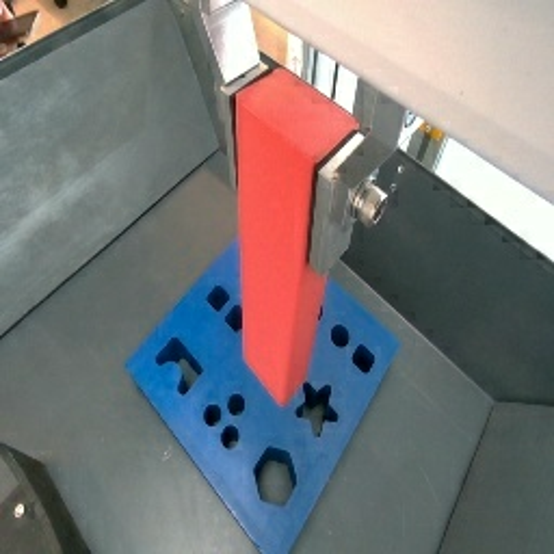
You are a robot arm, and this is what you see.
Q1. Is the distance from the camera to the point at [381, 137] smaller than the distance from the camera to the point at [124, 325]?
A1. yep

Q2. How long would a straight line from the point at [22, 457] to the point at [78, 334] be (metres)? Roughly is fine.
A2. 0.14

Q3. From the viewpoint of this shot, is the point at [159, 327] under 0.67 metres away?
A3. yep

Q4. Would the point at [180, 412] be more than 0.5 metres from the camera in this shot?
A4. nope

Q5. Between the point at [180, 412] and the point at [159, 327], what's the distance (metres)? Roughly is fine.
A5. 0.08

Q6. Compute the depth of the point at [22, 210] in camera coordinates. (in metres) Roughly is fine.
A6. 0.45

